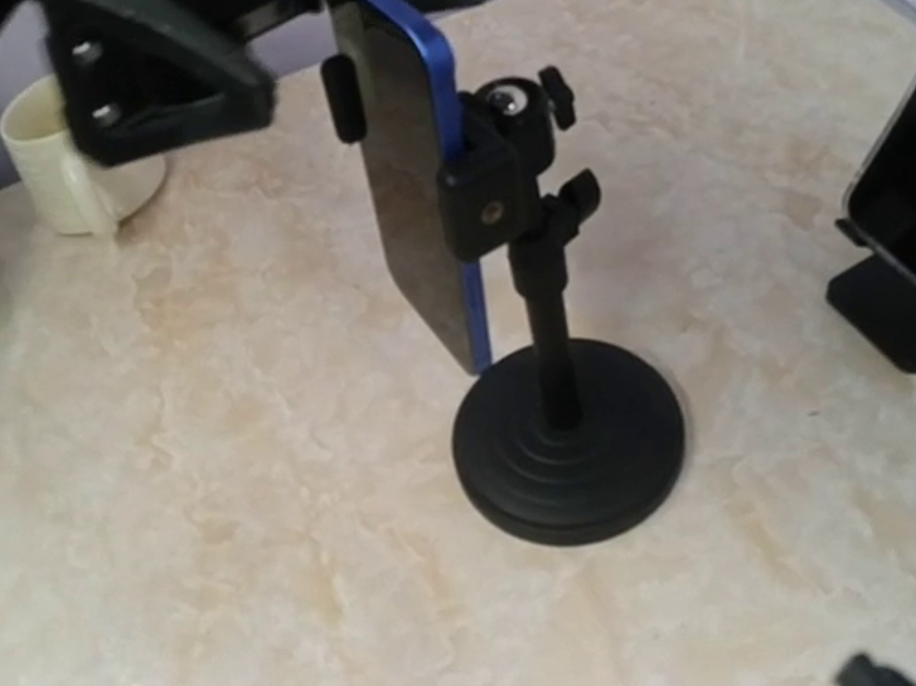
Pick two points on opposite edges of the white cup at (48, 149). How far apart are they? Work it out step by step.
True size ≈ 11.9 cm
Edges: (2, 116), (135, 212)
Size in pixels = √((135 − 2)² + (212 − 116)²) = 164 px
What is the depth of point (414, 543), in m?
0.430
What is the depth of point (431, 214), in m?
0.311
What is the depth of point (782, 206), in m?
0.531
